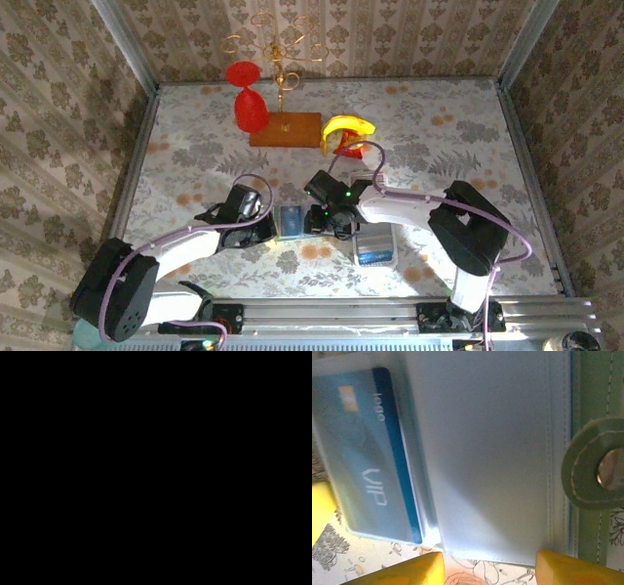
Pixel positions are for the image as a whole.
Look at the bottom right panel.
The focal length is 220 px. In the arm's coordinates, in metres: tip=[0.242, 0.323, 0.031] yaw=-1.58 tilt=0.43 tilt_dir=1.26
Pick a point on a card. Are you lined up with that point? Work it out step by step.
Card: pixel (366, 457)
Where the gripper would land: (495, 553)
Error right in the picture ≈ -0.065 m
Error up in the picture ≈ 0.041 m
Picture right, in the arm's axes = (cos(yaw), sin(yaw)) = (cos(-1.58), sin(-1.58)) = (-0.009, -1.000)
Picture up, in the arm's axes = (-sin(yaw), cos(yaw)) = (1.000, -0.009)
Move = error right * picture right + error up * picture up = -0.065 * (-0.009, -1.000) + 0.041 * (1.000, -0.009) = (0.042, 0.065) m
Goal = tip + move = (0.242, 0.323) + (0.042, 0.065) = (0.284, 0.388) m
Distance to move = sqrt(0.042^2 + 0.065^2) = 0.077 m
Lined up (within 0.02 m)? 0.077 >= 0.02, so no
